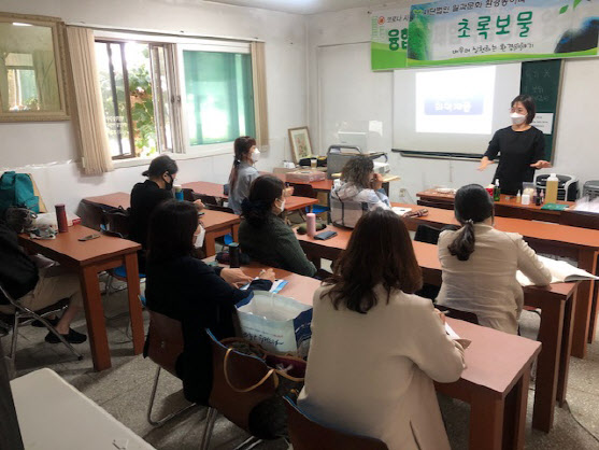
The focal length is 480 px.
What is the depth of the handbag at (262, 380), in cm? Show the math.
Edge pixels: (262, 352), (262, 439)
Actual size ≈ 29.7 cm
Size in the image = 439 − 352 = 87 px
Depth = focal length × actual size ÷ size in the image = 480 × 29.7 ÷ 87 = 163.9 cm
